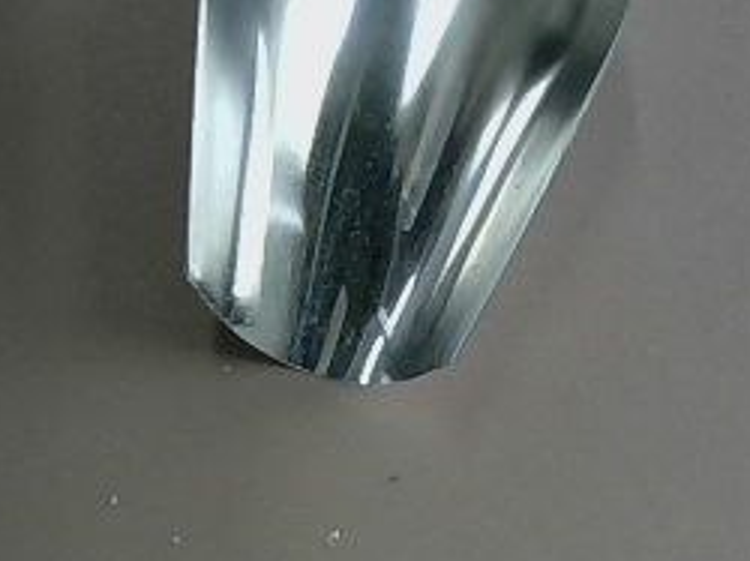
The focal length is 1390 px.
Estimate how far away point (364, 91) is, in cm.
32.6
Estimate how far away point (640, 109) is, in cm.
34.9
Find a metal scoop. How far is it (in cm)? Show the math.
Position in the image: (400, 73)
Edge pixels: (195, 36), (608, 55)
Apparent size = sqrt((608 - 195)^2 + (55 - 36)^2) = 413 px
Physical size: about 9.4 cm
Depth = focal length * physical size / apparent size = 1390 * 9.4 / 413 = 31.6 cm
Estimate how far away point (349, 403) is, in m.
0.348
